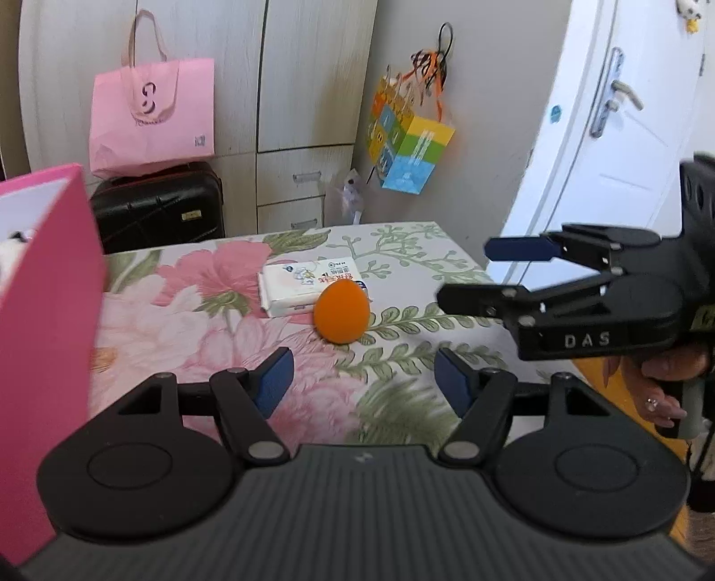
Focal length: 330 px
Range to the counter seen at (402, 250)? Roughly 359 mm
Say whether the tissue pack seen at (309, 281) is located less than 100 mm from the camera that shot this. No
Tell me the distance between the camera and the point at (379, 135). Roughly 791 mm
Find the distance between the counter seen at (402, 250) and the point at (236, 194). Roughly 786 mm
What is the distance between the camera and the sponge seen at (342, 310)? Roughly 223 mm
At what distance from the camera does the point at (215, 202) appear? Roughly 722 mm
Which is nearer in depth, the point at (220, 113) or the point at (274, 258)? The point at (274, 258)
